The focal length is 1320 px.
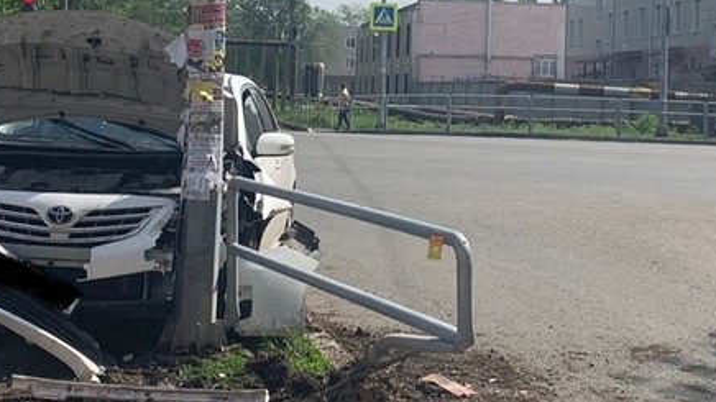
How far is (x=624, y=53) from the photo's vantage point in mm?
67838

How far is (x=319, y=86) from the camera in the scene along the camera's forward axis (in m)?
24.1

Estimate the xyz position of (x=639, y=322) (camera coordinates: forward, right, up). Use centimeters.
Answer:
(928, 195, -84)

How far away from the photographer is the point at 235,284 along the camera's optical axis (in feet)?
24.2

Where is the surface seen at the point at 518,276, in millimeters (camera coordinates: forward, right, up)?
(10872, 1305, -617)

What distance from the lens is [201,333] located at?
23.4 ft

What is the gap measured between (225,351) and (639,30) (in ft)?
205

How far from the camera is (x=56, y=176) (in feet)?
25.7

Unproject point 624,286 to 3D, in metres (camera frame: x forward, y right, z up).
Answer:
(10.66, 2.12, -0.68)

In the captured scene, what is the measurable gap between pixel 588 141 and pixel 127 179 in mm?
26921

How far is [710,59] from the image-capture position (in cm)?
5943

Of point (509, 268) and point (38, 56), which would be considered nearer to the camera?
point (38, 56)

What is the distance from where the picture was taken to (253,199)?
7860mm

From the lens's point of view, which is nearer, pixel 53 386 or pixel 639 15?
pixel 53 386

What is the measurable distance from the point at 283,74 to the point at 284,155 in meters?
42.0

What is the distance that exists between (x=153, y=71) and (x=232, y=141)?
2.22 feet

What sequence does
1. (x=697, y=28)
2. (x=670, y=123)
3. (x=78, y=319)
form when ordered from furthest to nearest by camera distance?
(x=697, y=28)
(x=670, y=123)
(x=78, y=319)

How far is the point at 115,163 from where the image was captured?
8.12 m

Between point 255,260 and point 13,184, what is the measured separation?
1.66 metres

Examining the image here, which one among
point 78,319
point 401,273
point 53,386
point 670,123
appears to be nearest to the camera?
point 53,386

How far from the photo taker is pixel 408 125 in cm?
4240

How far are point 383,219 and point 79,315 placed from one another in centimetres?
245

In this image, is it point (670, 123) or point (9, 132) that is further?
point (670, 123)
